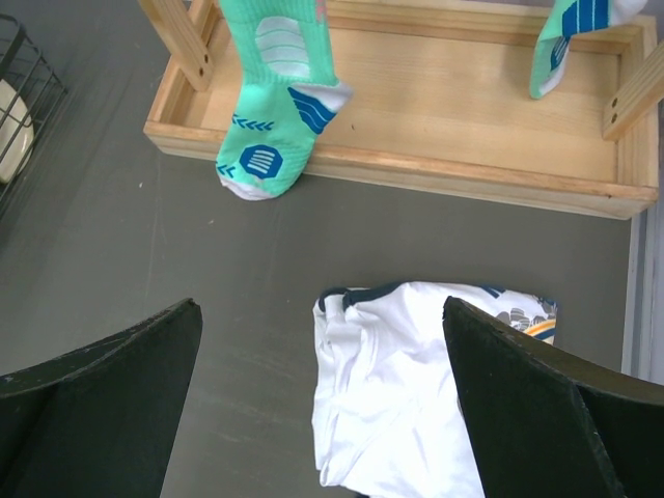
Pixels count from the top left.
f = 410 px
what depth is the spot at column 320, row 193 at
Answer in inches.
19
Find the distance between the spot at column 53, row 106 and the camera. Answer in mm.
570
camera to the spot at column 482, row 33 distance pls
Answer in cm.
52
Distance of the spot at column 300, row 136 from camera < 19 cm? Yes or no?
No
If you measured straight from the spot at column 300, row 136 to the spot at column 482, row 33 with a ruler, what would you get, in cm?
30
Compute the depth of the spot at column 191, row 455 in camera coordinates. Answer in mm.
424
